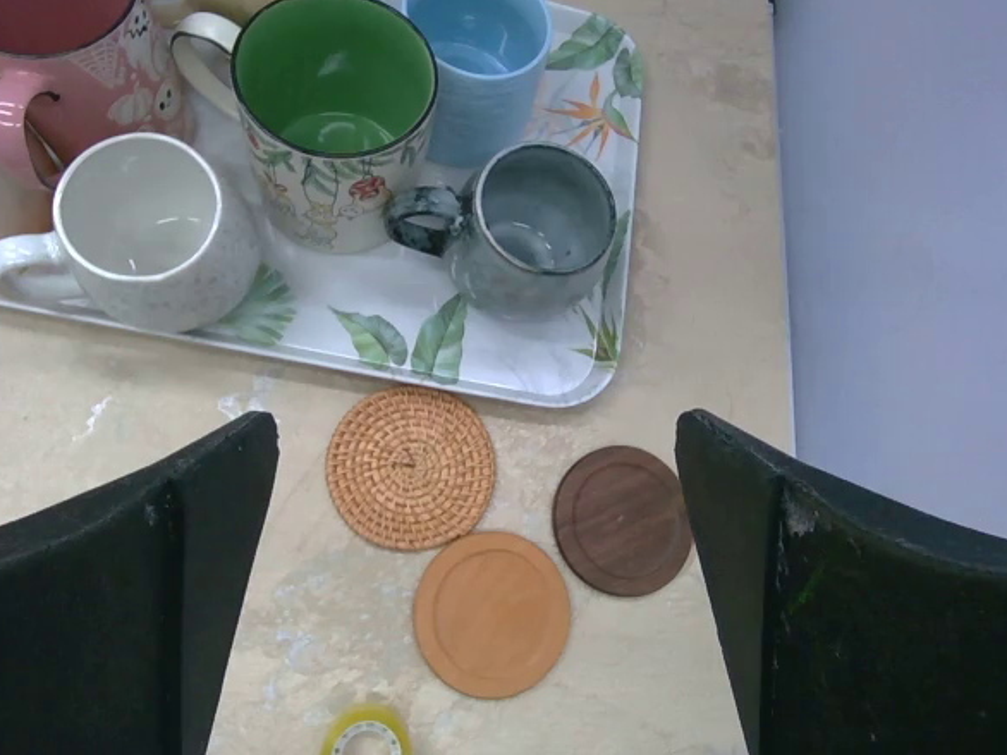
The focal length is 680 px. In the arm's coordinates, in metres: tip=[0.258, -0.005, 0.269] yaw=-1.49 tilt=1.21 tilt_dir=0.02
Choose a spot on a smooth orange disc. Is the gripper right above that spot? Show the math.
Smooth orange disc: at (494, 613)
Going straight down, the gripper lands at: (408, 513)
Offset right in the image ≈ 0.050 m
Offset up in the image ≈ -0.055 m
Image right, in the arm's axes = (cos(yaw), sin(yaw)) = (cos(-1.49), sin(-1.49)) = (0.081, -0.997)
Image up, in the arm's axes = (-sin(yaw), cos(yaw)) = (0.997, 0.081)
Move = offset right × image right + offset up × image up = 0.050 × (0.081, -0.997) + (-0.055) × (0.997, 0.081) = (-0.051, -0.054) m
Target = tip + move = (0.258, -0.005) + (-0.051, -0.054) = (0.207, -0.059) m
Distance to move = √((-0.051)² + (-0.054)²) = 0.074 m
Lined up (within 0.02 m)? 0.074 ≥ 0.02, so no
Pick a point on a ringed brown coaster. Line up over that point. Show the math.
Ringed brown coaster: at (409, 466)
Going straight down, the gripper lands at: (408, 513)
Offset right in the image ≈ -0.001 m
Offset up in the image ≈ 0.027 m
Image right, in the arm's axes = (cos(yaw), sin(yaw)) = (cos(-1.49), sin(-1.49)) = (0.081, -0.997)
Image up, in the arm's axes = (-sin(yaw), cos(yaw)) = (0.997, 0.081)
Move = offset right × image right + offset up × image up = -0.001 × (0.081, -0.997) + 0.027 × (0.997, 0.081) = (0.027, 0.003) m
Target = tip + move = (0.258, -0.005) + (0.027, 0.003) = (0.285, -0.002) m
Distance to move = √(0.027² + 0.003²) = 0.027 m
Lined up before moving (within 0.02 m)? 0.027 ≥ 0.02, so no
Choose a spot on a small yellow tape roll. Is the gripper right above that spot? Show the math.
Small yellow tape roll: at (368, 719)
Going straight down, the gripper lands at: (408, 513)
Offset right in the image ≈ -0.019 m
Offset up in the image ≈ -0.108 m
Image right, in the arm's axes = (cos(yaw), sin(yaw)) = (cos(-1.49), sin(-1.49)) = (0.081, -0.997)
Image up, in the arm's axes = (-sin(yaw), cos(yaw)) = (0.997, 0.081)
Move = offset right × image right + offset up × image up = -0.019 × (0.081, -0.997) + (-0.108) × (0.997, 0.081) = (-0.109, 0.010) m
Target = tip + move = (0.258, -0.005) + (-0.109, 0.010) = (0.149, 0.005) m
Distance to move = √((-0.109)² + 0.010²) = 0.109 m
Lined up (within 0.02 m)? 0.109 ≥ 0.02, so no
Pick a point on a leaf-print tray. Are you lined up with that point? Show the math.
Leaf-print tray: at (384, 312)
Going straight down, the gripper lands at: (408, 513)
Offset right in the image ≈ -0.020 m
Offset up in the image ≈ 0.123 m
Image right, in the arm's axes = (cos(yaw), sin(yaw)) = (cos(-1.49), sin(-1.49)) = (0.081, -0.997)
Image up, in the arm's axes = (-sin(yaw), cos(yaw)) = (0.997, 0.081)
Move = offset right × image right + offset up × image up = -0.020 × (0.081, -0.997) + 0.123 × (0.997, 0.081) = (0.121, 0.030) m
Target = tip + move = (0.258, -0.005) + (0.121, 0.030) = (0.379, 0.025) m
Distance to move = √(0.121² + 0.030²) = 0.125 m
Lined up (within 0.02 m)? 0.125 ≥ 0.02, so no
